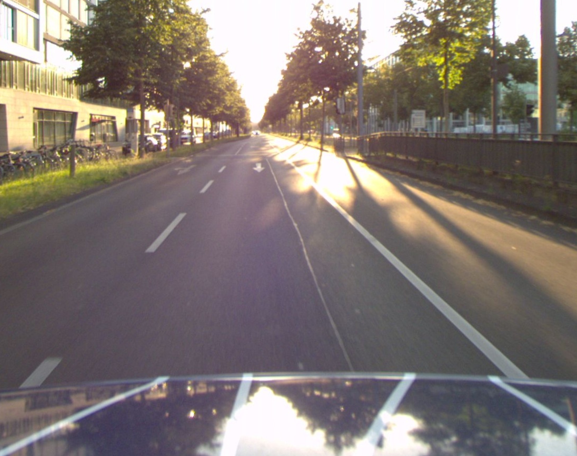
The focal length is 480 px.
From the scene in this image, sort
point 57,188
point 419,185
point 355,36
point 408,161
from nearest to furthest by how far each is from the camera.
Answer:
1. point 57,188
2. point 419,185
3. point 408,161
4. point 355,36

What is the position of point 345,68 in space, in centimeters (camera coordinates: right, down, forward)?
(366, -1043, 3050)

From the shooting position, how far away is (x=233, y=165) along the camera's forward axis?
2234 cm

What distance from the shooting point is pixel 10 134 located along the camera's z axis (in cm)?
3425

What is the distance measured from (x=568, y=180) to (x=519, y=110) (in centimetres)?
5115

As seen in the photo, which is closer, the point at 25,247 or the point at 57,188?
the point at 25,247

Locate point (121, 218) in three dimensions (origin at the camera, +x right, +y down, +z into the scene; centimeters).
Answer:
(-340, -20, 956)

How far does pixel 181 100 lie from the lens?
3663cm

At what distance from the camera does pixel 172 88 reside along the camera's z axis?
3094cm

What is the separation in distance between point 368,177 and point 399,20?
5080 millimetres

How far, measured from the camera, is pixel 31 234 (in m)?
8.28

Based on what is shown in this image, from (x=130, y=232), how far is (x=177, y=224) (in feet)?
2.99

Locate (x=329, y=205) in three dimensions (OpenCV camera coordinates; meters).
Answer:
(0.85, -0.52, 10.60)

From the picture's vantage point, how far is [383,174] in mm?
17023

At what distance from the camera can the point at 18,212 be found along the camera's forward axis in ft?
30.9

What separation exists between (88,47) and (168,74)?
34.6 feet

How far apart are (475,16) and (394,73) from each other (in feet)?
135

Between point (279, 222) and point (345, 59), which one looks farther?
point (345, 59)

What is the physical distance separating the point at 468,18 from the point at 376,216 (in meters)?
7.33

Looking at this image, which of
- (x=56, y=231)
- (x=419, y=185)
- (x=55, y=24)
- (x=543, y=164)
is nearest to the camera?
(x=56, y=231)

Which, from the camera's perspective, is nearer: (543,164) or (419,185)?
(543,164)

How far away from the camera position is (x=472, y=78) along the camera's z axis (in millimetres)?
36613

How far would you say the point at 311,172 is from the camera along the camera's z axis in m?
17.9
